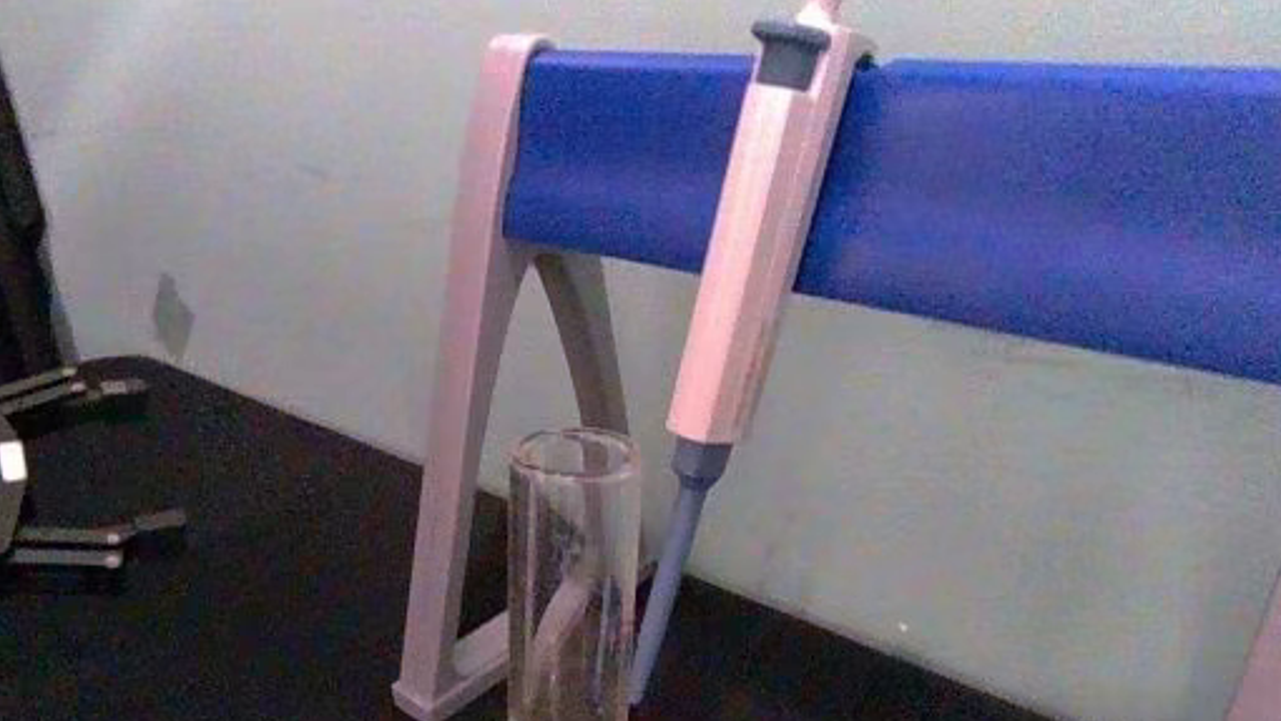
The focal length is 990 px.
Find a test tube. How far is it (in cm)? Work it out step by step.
Pixel: (583, 661)
Edges: (511, 708), (626, 710)
Apparent size = sqrt((626 - 511)^2 + (710 - 708)^2) = 115 px
Physical size: about 1.5 cm
Distance = focal length * physical size / apparent size = 990 * 1.5 / 115 = 12.9 cm
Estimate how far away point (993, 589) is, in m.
0.424
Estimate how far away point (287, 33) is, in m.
0.605
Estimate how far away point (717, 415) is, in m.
0.291
